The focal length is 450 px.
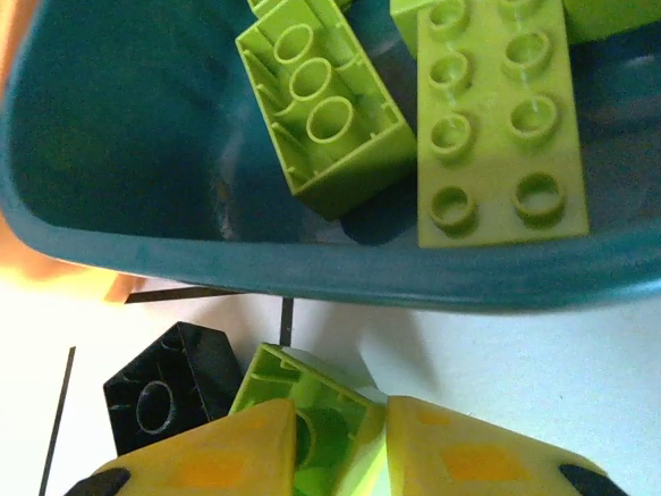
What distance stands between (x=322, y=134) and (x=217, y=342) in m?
0.064

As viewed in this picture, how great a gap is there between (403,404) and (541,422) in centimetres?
3.2

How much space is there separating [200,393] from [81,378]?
0.086 metres

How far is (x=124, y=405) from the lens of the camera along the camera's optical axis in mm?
119

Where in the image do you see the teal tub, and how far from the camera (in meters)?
[104, 208], 0.110 meters

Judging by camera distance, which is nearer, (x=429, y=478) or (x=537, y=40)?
(x=429, y=478)

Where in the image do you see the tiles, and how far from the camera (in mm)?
(535,367), 95 mm

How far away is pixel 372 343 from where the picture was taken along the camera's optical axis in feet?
0.376

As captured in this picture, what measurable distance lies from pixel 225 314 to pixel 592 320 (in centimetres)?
10.1

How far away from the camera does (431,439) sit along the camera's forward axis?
2.76 inches

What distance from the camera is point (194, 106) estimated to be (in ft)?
0.487

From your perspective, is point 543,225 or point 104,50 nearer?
point 543,225

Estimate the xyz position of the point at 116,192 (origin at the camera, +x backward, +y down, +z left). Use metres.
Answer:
(-0.118, -0.015, 0.056)

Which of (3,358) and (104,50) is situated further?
(3,358)

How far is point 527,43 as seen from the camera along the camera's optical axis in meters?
0.095

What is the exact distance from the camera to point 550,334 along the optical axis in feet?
0.314

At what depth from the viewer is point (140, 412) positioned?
11.4 cm

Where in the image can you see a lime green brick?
(297, 395)

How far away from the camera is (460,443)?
0.228ft

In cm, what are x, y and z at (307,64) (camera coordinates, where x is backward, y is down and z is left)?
(-12.1, -4.9, 0.6)
